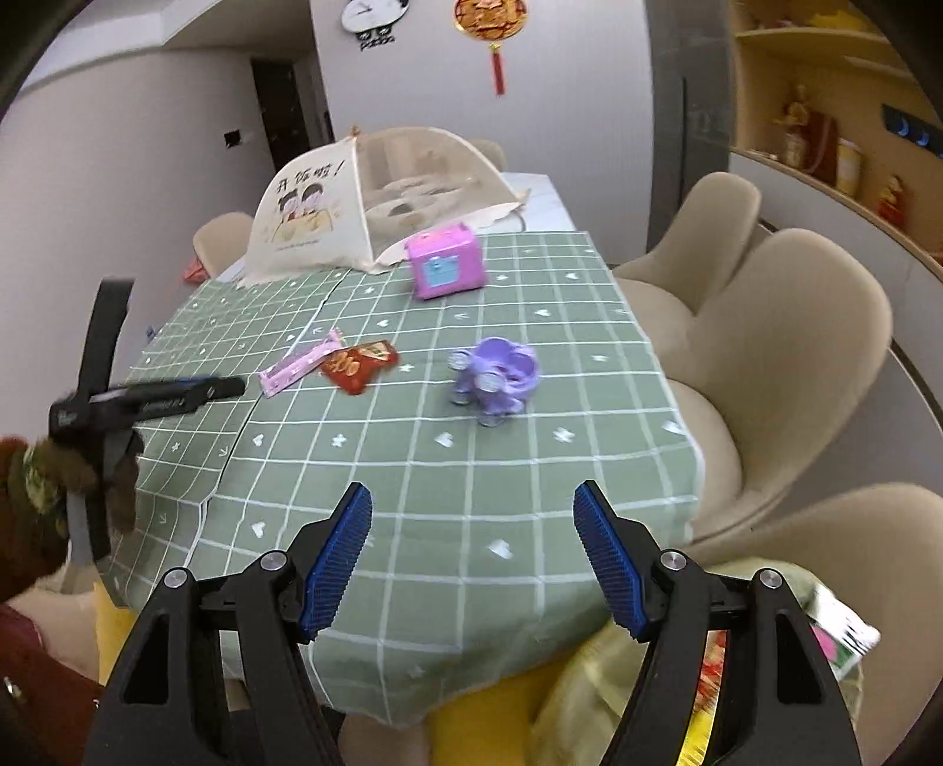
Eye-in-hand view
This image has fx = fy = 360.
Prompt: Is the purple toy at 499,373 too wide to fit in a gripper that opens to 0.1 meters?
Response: No

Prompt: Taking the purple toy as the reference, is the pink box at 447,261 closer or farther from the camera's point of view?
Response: Farther

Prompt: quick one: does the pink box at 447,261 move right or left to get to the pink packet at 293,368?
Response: Left

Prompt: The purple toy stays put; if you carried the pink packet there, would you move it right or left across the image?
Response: Right

